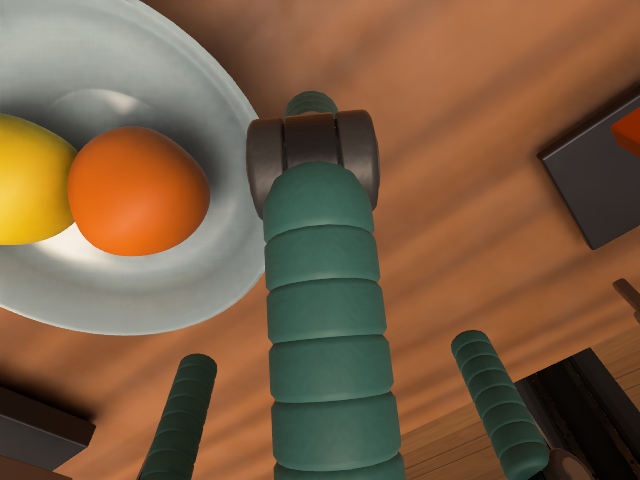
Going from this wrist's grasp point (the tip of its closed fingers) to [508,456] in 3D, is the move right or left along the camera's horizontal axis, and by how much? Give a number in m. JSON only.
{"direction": "right", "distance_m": 0.049}

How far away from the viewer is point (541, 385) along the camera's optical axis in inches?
27.14

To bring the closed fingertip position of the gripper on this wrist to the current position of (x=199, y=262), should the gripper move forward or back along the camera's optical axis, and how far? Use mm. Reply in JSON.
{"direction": "forward", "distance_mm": 108}

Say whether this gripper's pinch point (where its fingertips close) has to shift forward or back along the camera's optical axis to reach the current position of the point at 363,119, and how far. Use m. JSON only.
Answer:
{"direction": "back", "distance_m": 0.083}

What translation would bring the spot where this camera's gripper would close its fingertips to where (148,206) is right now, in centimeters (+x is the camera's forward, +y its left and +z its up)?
(3.0, 7.3, 3.1)

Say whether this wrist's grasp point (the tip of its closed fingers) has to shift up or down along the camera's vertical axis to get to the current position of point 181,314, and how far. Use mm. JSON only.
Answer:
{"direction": "down", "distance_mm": 26}

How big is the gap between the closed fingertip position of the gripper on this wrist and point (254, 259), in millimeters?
88

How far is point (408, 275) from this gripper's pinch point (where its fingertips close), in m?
0.163

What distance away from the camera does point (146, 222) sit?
0.164 m

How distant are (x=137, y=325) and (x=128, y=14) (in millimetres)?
161

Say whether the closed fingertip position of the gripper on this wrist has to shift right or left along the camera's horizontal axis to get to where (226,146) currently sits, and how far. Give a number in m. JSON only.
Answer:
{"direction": "left", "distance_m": 0.051}

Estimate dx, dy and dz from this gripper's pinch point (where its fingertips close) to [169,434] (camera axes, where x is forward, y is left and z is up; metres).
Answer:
(-0.014, 0.047, -0.041)

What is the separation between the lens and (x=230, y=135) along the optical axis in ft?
0.650

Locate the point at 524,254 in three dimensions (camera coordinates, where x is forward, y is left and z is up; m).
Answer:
(0.277, -0.144, -0.010)

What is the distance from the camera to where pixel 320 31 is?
0.188 metres

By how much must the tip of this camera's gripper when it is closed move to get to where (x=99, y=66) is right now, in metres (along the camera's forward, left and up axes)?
(0.050, 0.104, 0.097)

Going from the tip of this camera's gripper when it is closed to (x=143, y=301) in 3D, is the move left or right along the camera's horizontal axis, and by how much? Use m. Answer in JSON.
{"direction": "left", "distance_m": 0.109}

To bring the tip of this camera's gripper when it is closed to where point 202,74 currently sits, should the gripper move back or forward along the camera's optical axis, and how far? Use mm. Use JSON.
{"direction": "forward", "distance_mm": 44}

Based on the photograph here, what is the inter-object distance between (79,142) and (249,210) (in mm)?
94

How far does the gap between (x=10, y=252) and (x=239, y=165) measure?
0.452ft
